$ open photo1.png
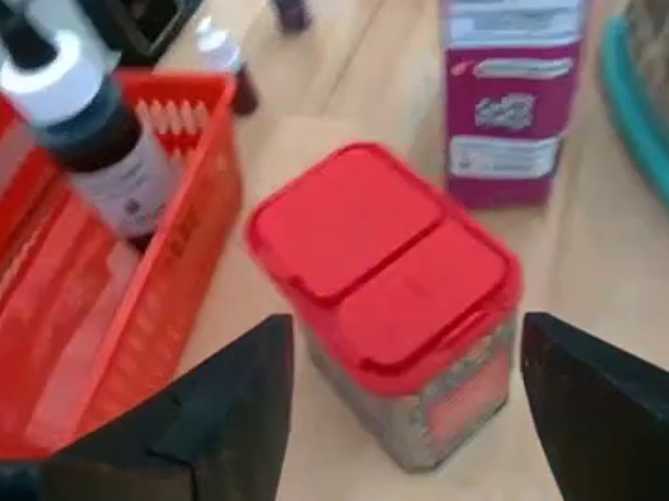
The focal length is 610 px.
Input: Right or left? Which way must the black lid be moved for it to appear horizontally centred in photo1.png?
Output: Right
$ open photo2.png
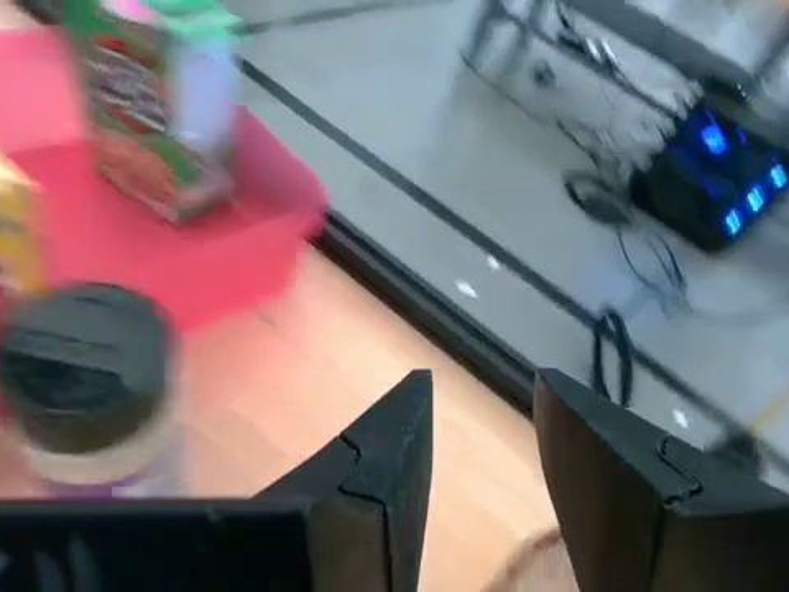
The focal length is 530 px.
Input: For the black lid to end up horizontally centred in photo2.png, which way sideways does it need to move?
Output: Right
